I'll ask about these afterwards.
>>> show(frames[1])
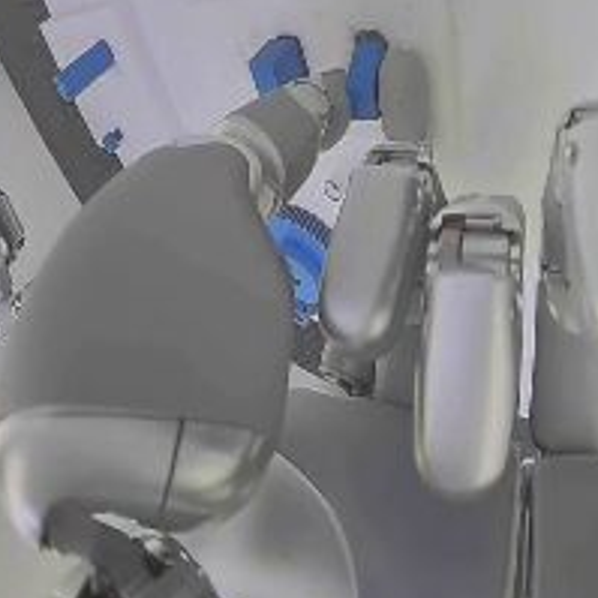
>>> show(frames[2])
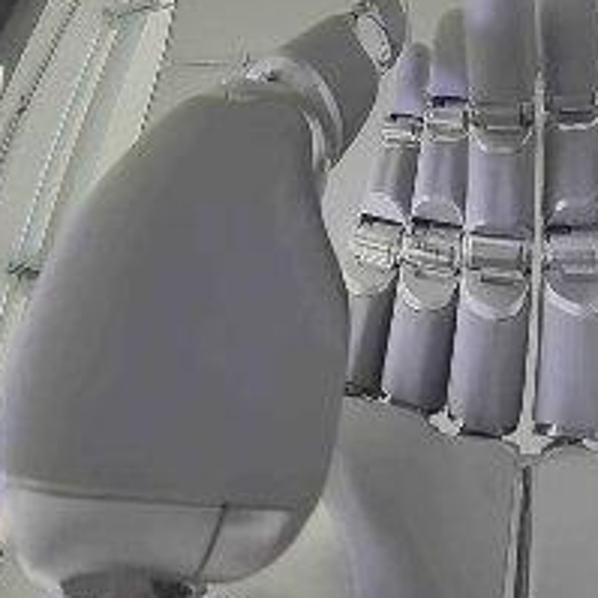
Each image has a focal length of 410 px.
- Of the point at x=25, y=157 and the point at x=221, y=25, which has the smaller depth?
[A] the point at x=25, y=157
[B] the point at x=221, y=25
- B
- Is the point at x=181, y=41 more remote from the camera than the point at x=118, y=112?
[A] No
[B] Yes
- A
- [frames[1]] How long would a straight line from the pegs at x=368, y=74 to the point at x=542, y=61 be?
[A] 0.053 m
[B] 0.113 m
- A
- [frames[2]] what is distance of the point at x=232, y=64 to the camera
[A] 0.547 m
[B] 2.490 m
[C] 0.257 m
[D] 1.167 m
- D
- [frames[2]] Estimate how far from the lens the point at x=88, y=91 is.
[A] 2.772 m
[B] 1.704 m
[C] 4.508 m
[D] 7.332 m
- B
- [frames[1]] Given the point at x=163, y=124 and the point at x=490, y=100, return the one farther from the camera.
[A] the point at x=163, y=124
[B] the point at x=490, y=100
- A
